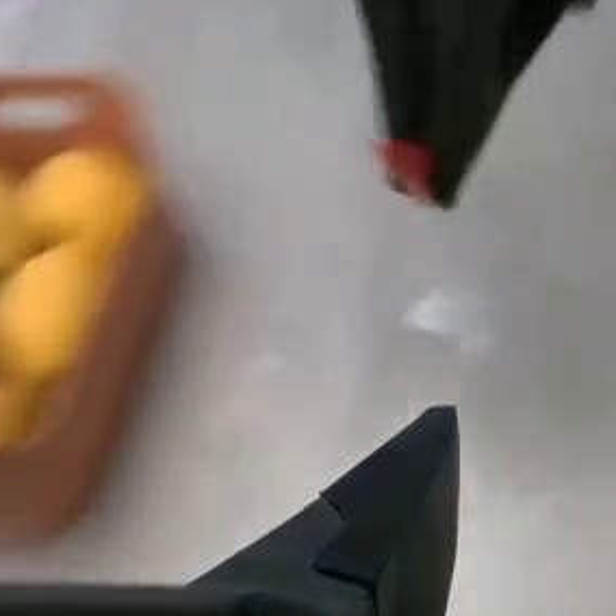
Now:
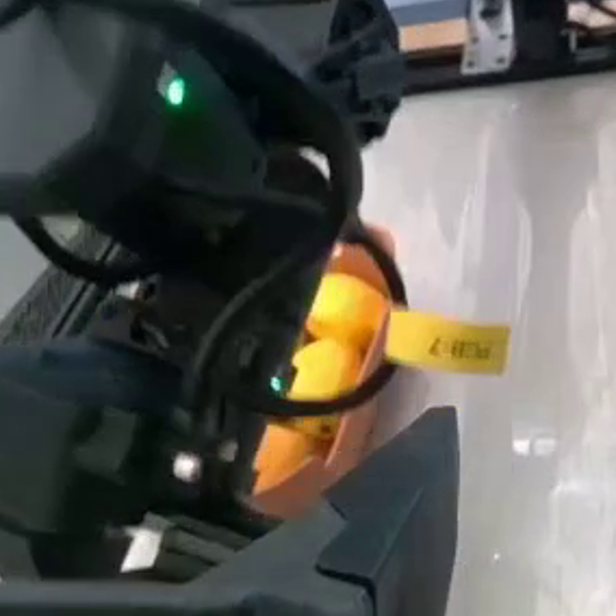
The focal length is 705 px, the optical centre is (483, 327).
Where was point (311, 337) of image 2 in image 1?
[40, 241]
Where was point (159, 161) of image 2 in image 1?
moved
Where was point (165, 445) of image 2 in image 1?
moved
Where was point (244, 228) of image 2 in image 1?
moved
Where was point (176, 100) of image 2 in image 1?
moved
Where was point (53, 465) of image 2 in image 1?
moved
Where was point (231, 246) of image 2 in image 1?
moved
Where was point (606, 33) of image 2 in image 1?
out of view
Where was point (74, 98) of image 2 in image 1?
moved
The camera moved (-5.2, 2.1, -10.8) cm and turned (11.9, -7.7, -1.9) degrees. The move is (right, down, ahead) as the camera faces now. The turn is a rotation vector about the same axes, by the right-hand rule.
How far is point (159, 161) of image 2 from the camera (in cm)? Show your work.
In image 1: it moved, so can't triangulate
Depth by eye: about 17.3 cm
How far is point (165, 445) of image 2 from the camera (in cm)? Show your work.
In image 1: it moved, so can't triangulate
Depth by eye: about 18.2 cm
